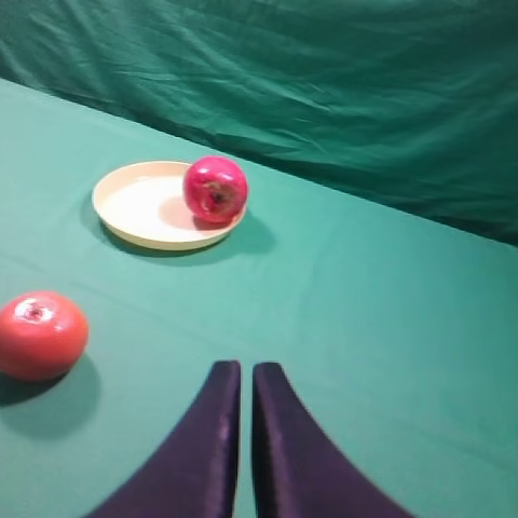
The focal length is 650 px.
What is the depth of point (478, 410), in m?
0.570
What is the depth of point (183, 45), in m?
0.907
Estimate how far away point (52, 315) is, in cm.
50.0
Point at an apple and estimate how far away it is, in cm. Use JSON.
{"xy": [39, 331], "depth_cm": 48.6}
